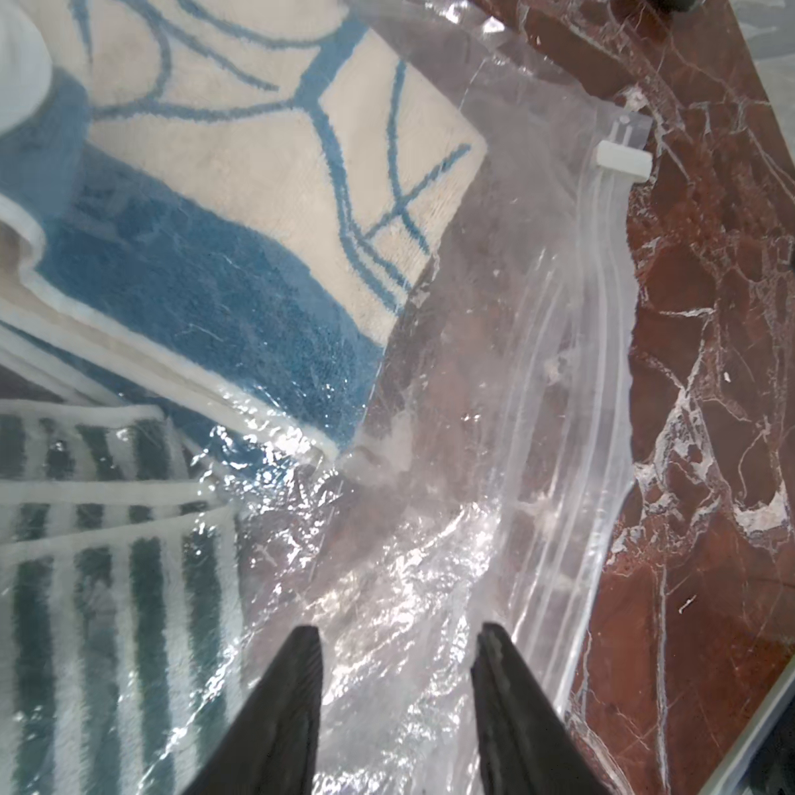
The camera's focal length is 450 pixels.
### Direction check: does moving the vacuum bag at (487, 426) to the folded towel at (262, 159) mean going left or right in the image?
left

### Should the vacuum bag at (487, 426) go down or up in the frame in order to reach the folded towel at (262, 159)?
up

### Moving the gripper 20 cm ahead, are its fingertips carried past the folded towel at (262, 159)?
yep

